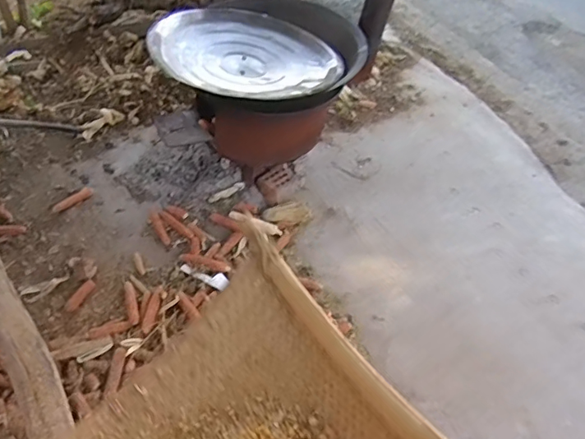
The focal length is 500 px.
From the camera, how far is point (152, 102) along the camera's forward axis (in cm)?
212.7

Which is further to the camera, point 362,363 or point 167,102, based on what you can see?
point 167,102

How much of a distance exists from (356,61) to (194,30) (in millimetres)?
570

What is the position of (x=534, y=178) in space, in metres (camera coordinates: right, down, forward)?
(1.003, -0.172, 2.250)

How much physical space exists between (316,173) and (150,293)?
852 mm

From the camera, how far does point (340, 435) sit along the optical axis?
2.080 feet

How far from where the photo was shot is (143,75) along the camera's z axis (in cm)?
216.0

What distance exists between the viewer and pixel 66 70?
215.2 centimetres

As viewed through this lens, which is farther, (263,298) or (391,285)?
(391,285)

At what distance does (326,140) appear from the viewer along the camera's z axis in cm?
214.4

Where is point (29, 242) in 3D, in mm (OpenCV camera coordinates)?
(-881, 77, 1564)

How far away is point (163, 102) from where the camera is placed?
215.3 cm

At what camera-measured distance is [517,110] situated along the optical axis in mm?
2631

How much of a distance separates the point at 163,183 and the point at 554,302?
54.00 inches

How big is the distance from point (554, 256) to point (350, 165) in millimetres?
785

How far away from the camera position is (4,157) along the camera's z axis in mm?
1797

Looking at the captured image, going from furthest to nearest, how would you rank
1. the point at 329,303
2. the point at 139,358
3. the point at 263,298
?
the point at 329,303 → the point at 139,358 → the point at 263,298

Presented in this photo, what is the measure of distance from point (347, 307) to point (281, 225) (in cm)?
36.6

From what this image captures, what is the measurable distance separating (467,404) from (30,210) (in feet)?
4.92

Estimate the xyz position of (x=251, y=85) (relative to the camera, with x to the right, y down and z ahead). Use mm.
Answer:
(-134, -429, 1576)

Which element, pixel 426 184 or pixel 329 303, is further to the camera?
pixel 426 184

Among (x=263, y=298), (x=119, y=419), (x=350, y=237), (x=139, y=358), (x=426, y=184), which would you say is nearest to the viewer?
(x=119, y=419)

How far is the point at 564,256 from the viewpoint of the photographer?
1899 mm
